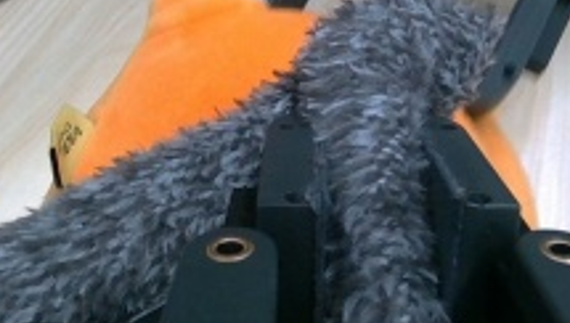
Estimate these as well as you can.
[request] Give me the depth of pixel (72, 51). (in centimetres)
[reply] It's roughly 27.3 centimetres from the lens.
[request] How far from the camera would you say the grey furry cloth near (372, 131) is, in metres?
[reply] Roughly 0.089 metres from the viewpoint.
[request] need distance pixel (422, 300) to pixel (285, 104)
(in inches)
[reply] My estimate is 1.7 inches.
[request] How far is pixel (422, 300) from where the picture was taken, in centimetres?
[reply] 7.6 centimetres.
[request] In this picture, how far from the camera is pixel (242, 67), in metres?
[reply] 0.136 metres from the camera.
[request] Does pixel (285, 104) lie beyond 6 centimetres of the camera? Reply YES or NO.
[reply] YES
